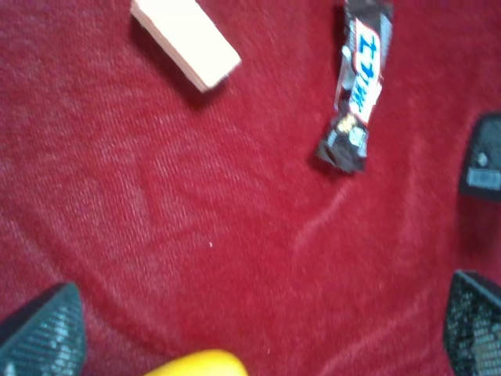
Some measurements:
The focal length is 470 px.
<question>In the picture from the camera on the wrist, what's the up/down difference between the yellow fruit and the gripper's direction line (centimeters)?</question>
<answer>A correction of 13.8 cm down.</answer>
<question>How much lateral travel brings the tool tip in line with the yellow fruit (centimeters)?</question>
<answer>Something like 2.9 cm to the left.</answer>
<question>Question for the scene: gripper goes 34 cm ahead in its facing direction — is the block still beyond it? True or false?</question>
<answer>False</answer>
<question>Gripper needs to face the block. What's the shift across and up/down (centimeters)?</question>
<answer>You'd go 4.5 cm to the left and 5.8 cm up.</answer>
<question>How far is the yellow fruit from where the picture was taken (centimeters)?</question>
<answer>It's 29.6 cm away.</answer>
